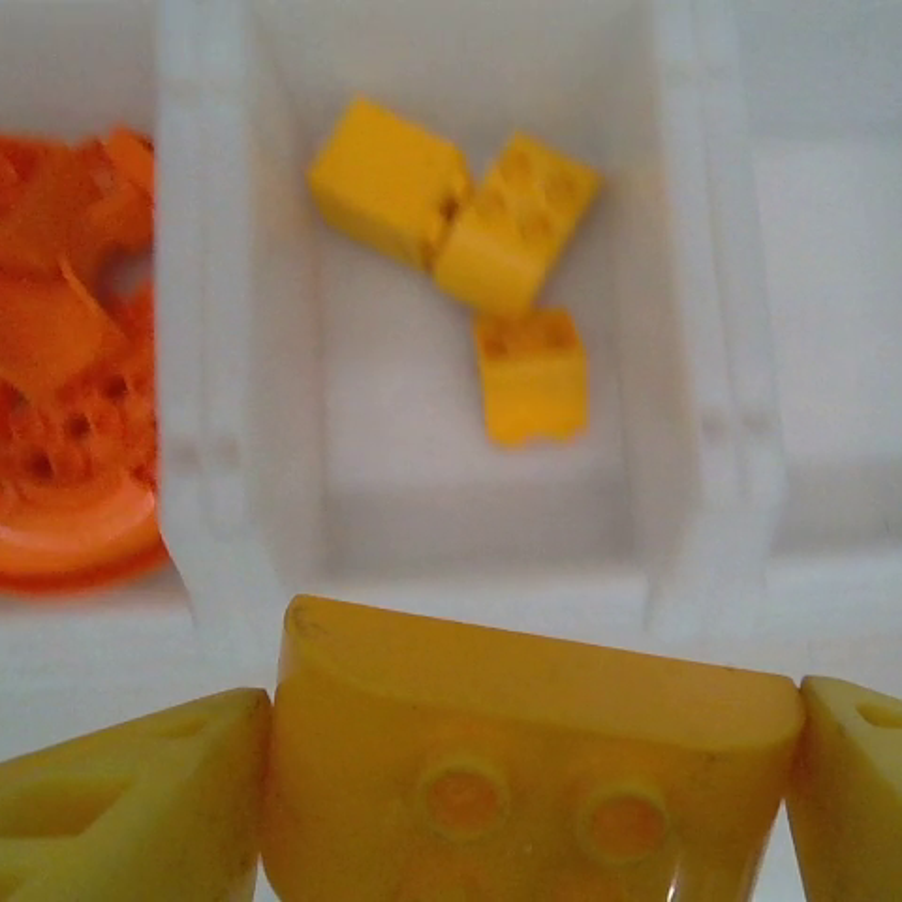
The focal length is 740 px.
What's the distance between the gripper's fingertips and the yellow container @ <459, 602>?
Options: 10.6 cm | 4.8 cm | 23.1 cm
10.6 cm
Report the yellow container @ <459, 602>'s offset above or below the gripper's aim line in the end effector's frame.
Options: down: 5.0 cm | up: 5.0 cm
down: 5.0 cm
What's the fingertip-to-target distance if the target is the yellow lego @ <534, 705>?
2.0 cm
